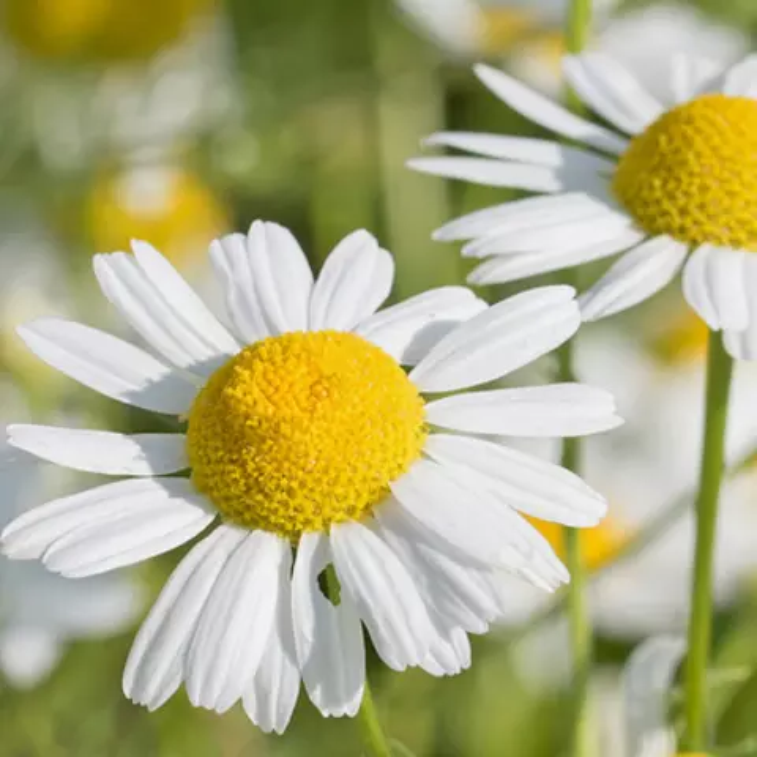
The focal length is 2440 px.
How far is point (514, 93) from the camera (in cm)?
12.3
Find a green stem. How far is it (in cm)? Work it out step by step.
Position in the image: (707, 540)
Edge pixels: (691, 748), (719, 335)
Size in the image = √((719 - 691)² + (748 - 335)²) = 414 px
Real size ≈ 1.8 cm
Distance from the camera = focal length × real size / size in the image = 2440 × 1.8 / 414 = 10.6 cm
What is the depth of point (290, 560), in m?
0.10
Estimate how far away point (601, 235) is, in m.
0.11
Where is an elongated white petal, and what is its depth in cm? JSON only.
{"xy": [529, 412], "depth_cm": 10.2}
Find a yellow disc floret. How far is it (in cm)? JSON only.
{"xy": [305, 432], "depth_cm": 10.0}
